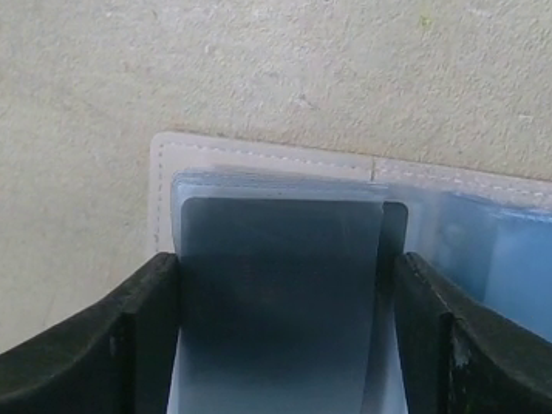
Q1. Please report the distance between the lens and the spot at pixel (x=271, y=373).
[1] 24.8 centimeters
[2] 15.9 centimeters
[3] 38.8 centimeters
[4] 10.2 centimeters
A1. [2]

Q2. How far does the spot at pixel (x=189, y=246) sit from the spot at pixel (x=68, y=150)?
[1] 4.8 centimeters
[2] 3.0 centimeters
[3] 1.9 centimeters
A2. [1]

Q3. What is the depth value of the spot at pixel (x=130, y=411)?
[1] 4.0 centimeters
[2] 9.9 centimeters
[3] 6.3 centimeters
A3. [2]

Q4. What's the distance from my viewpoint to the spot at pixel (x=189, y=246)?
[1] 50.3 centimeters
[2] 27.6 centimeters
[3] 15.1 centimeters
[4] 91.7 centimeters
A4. [3]

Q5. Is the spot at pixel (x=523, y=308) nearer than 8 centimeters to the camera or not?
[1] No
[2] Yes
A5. [1]

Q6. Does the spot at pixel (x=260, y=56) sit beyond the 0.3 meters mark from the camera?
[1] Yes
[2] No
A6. [2]

